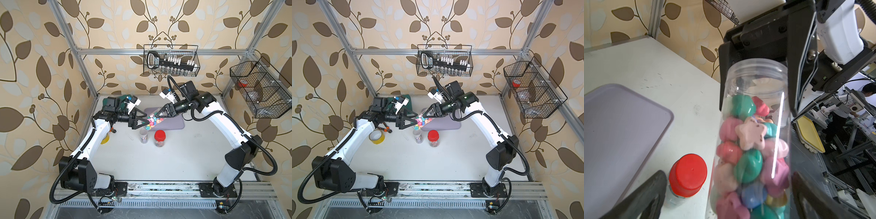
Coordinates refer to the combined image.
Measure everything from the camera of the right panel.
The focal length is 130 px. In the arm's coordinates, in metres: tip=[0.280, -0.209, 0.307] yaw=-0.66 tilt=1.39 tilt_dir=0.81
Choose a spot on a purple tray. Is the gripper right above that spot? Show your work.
Purple tray: pixel (598, 130)
Where the gripper would land: (722, 183)
Gap right in the picture ≈ -0.218 m
Gap up in the picture ≈ 0.166 m
Picture right, in the arm's axes = (cos(yaw), sin(yaw)) = (cos(-0.66), sin(-0.66)) = (0.790, -0.613)
Picture up, in the arm's axes = (-sin(yaw), cos(yaw)) = (0.613, 0.790)
Move = gap right × picture right + gap up × picture up = -0.218 × (0.790, -0.613) + 0.166 × (0.613, 0.790) = (-0.070, 0.265) m
Target = tip + move = (0.280, -0.209) + (-0.070, 0.265) = (0.210, 0.056) m
Distance to move = √((-0.070)² + 0.265²) = 0.274 m
Lined up (within 0.02 m)? 0.274 ≥ 0.02, so no
